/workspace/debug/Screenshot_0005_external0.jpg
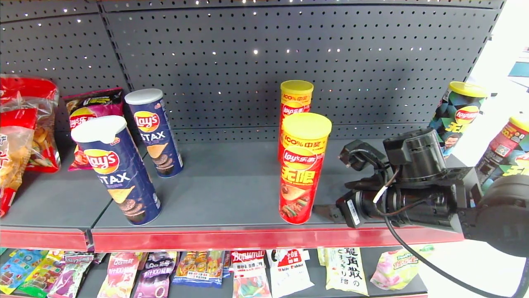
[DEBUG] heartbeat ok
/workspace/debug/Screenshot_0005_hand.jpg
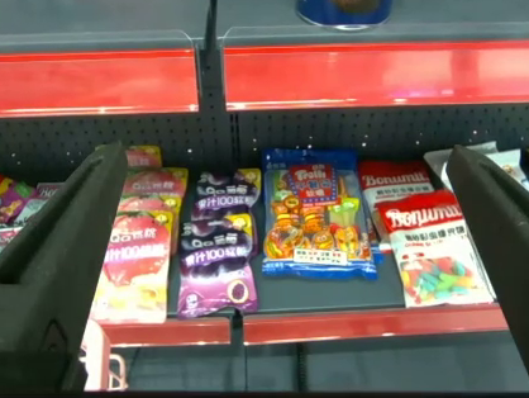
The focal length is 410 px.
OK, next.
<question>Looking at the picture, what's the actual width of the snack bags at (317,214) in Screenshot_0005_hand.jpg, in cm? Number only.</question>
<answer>16.0</answer>
